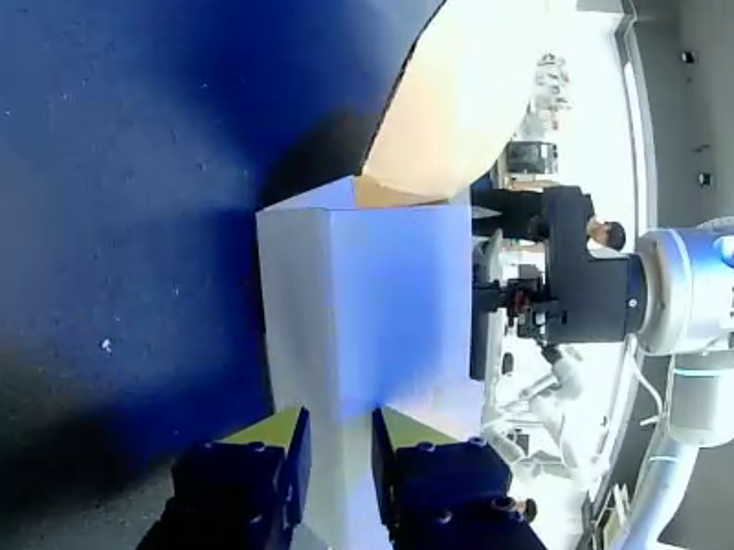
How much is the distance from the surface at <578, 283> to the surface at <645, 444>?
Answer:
About 217.6 in apart.
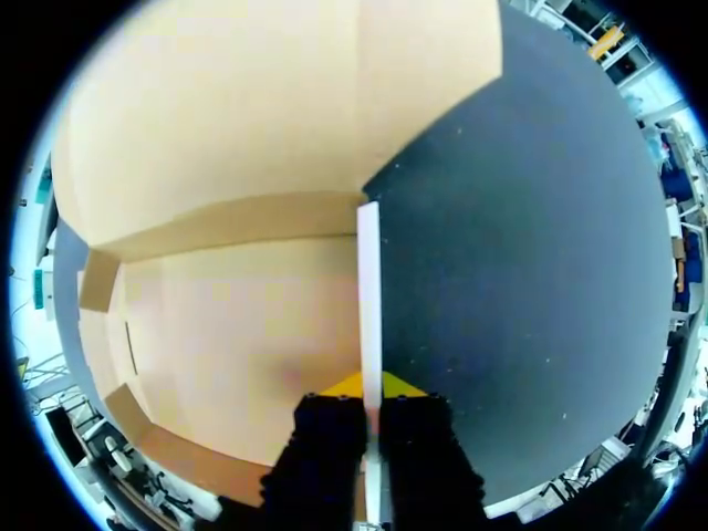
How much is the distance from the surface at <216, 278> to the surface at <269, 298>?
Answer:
About 1.4 in apart.
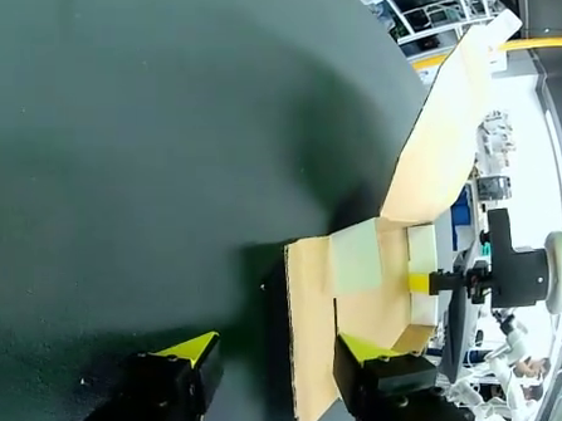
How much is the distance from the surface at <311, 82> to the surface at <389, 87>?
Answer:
About 9.4 in apart.
